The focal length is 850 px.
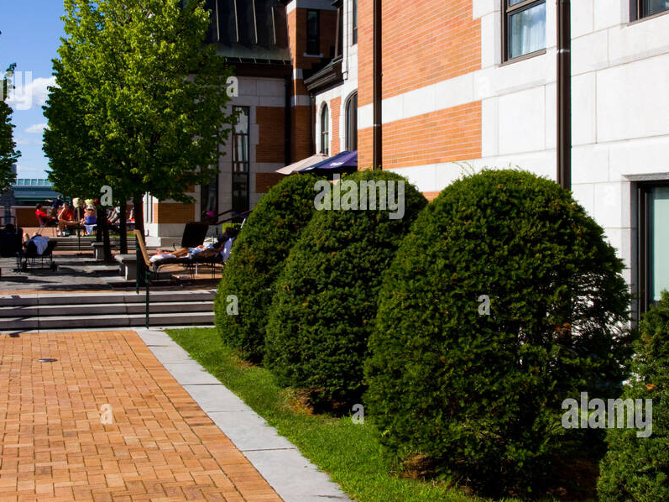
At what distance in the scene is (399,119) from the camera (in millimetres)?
12607

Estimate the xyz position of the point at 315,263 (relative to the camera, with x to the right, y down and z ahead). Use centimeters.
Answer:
(-20, 13, 874)

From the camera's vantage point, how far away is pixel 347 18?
2841cm

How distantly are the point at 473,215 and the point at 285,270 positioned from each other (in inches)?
148

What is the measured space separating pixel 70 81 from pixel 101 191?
342cm

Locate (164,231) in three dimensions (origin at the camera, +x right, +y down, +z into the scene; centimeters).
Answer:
(-647, -75, 3232)

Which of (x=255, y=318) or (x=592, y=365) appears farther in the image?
(x=255, y=318)

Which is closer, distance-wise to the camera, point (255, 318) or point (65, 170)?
point (255, 318)

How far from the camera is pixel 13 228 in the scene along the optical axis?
24033 mm

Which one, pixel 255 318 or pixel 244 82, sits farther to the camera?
pixel 244 82

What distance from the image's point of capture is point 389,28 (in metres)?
12.9

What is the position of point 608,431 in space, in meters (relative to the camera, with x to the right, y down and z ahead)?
(1.51, 1.00, 4.64)

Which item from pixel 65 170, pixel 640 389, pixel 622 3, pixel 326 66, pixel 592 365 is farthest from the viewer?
pixel 326 66

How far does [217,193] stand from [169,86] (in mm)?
10274

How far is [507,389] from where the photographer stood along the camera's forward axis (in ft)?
19.0

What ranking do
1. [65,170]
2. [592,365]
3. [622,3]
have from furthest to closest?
[65,170] > [622,3] > [592,365]

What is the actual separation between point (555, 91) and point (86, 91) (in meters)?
16.9

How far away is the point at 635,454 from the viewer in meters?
4.36

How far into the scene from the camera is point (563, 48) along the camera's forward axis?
27.9 feet

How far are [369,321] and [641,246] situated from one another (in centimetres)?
269

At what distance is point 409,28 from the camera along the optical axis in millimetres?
12292

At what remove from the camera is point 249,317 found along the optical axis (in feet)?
37.3

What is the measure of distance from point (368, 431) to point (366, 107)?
6.78 metres
